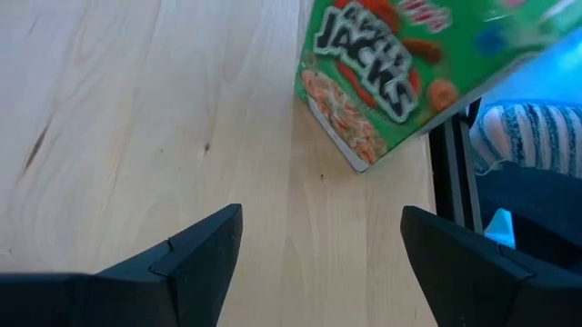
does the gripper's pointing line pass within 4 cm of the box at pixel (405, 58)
No.
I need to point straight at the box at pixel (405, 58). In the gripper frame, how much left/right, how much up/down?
Right by 2.8 cm, then up by 5.6 cm.
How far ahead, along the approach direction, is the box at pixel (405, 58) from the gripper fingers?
1.2 cm.
